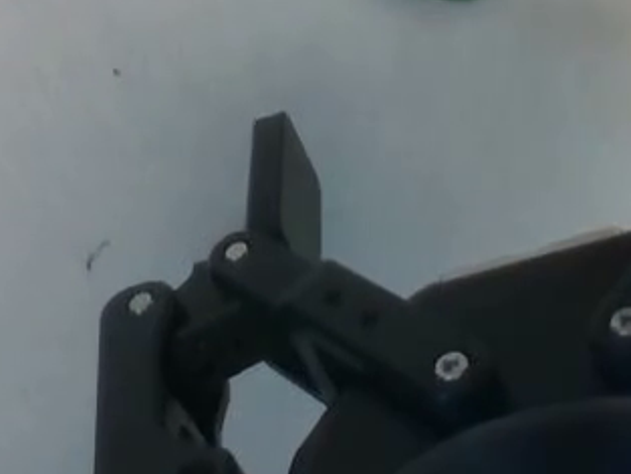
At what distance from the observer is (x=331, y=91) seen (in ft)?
1.166

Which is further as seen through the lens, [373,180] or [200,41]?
[373,180]

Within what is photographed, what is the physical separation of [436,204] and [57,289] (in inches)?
5.19

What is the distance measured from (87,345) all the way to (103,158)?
8.3cm

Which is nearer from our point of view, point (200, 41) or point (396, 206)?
point (200, 41)

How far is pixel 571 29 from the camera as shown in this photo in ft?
1.103

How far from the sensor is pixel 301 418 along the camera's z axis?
444 mm

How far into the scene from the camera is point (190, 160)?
1.232ft

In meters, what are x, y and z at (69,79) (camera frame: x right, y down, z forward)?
(-0.071, -0.046, 0.361)

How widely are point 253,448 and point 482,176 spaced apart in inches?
5.91

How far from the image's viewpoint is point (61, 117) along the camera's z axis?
1.213ft

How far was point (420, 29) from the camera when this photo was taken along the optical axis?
340 millimetres

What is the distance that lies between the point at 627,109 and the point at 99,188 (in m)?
0.162

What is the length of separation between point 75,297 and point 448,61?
15.5cm

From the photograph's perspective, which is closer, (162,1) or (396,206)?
(162,1)

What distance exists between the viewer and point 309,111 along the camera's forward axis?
36.1 cm

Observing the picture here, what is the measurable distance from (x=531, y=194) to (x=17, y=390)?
0.661ft

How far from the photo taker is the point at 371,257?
0.393 m

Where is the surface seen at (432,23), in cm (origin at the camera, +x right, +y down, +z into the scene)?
(3.2, -5.9, 33.8)

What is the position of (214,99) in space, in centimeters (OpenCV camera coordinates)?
(-3.0, -4.0, 36.1)

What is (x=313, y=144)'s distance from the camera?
36.8 cm
